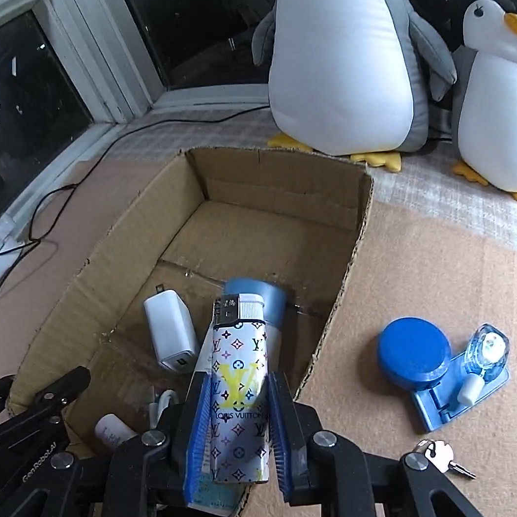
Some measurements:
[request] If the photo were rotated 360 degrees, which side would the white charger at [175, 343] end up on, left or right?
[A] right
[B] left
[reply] B
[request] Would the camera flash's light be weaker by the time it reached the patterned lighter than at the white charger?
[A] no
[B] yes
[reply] A
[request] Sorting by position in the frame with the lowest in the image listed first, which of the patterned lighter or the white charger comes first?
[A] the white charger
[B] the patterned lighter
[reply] B
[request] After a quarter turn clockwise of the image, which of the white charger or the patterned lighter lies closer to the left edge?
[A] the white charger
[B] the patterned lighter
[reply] B
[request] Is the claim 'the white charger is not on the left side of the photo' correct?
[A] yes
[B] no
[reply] B
